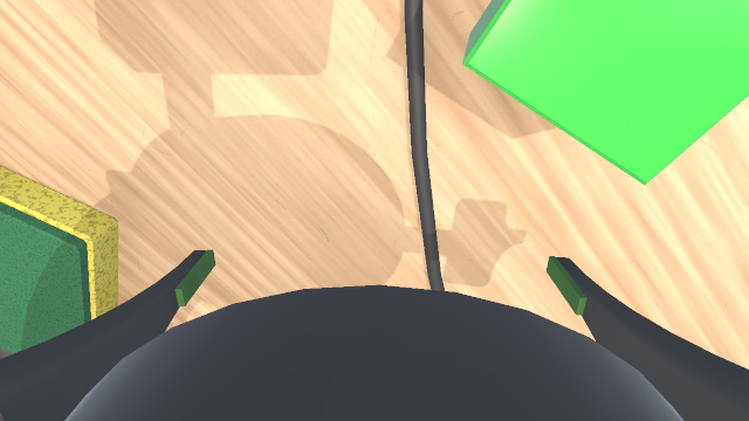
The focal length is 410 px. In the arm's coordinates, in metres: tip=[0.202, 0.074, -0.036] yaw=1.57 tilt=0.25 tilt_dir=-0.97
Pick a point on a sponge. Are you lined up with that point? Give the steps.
Sponge: at (52, 262)
Spot straight below the gripper: (398, 209)
Gap right in the image: about -0.148 m
Gap up in the image: about -0.034 m
Image right, in the arm's axes = (cos(yaw), sin(yaw)) = (cos(1.57), sin(1.57)) = (0.001, 1.000)
Image up, in the arm's axes = (-sin(yaw), cos(yaw)) = (-1.000, 0.001)
Move = gap right * image right + gap up * image up = -0.148 * (0.001, 1.000) + (-0.034) * (-1.000, 0.001) = (0.034, -0.148) m
Target = tip + move = (0.202, 0.074) + (0.034, -0.148) = (0.236, -0.074) m
Distance to move = sqrt(0.034^2 + (-0.148)^2) = 0.152 m
Lined up (within 0.02 m)? 0.152 >= 0.02, so no
